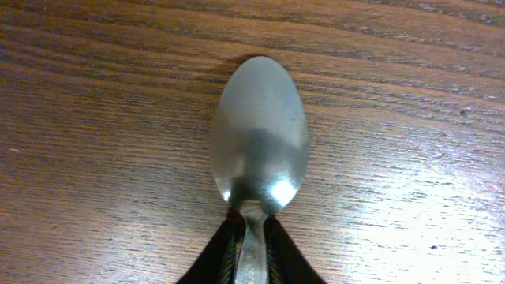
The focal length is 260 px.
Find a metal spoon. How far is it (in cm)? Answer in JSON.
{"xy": [260, 132], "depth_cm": 7.8}
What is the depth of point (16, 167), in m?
0.090
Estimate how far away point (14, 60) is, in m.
0.076
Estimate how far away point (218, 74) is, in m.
0.077
